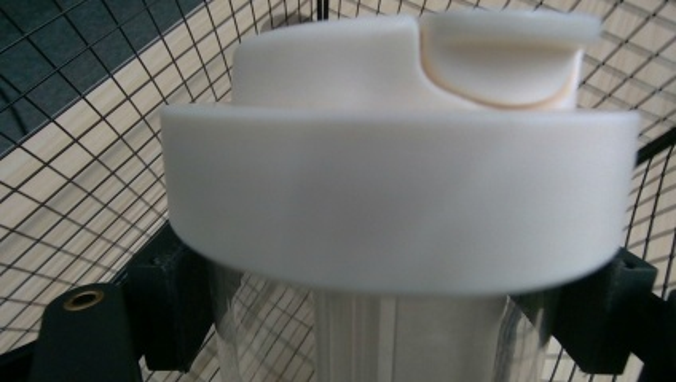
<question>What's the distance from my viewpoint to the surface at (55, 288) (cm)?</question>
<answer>approximately 19.6 centimetres</answer>
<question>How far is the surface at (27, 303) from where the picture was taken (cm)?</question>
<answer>approximately 19.1 centimetres</answer>
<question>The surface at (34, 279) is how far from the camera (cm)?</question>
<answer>approximately 19.7 centimetres</answer>
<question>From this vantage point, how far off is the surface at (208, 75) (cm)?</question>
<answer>approximately 26.8 centimetres</answer>
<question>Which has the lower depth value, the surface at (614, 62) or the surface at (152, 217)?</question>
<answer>the surface at (152, 217)</answer>
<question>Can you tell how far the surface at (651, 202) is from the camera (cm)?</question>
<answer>approximately 24.3 centimetres</answer>
